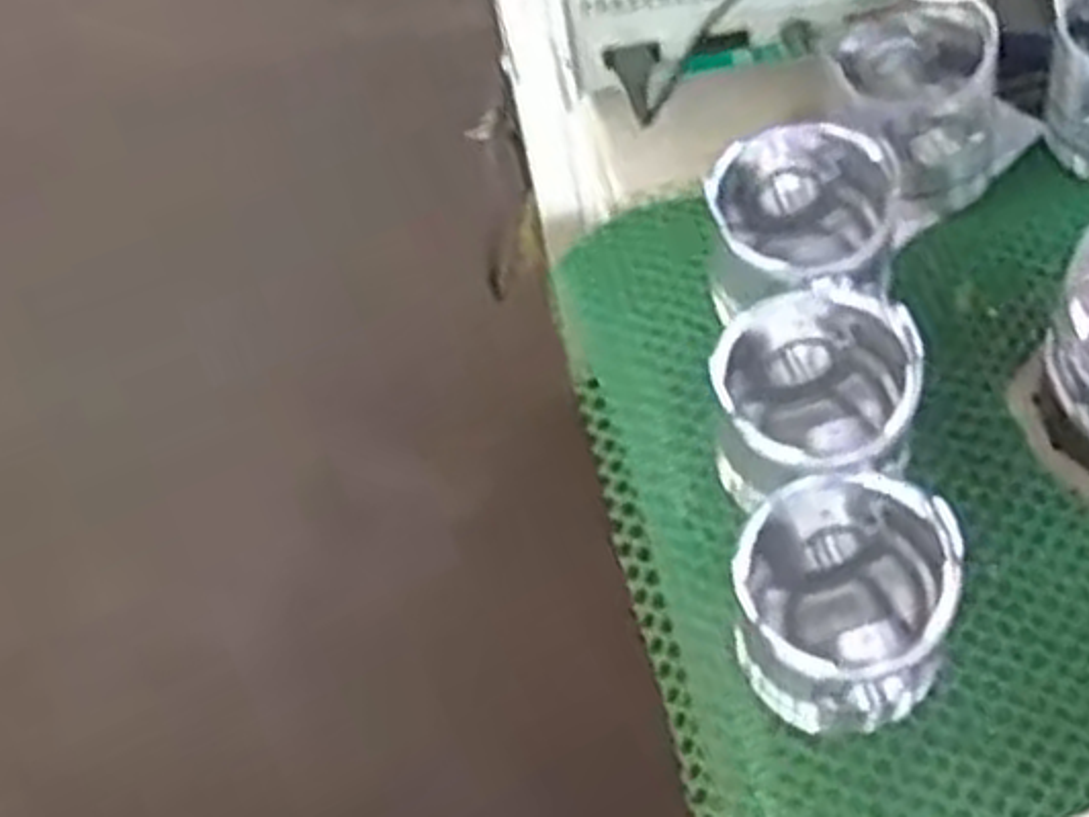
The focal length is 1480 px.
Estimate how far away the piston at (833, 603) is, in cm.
62.8
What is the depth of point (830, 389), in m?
0.64
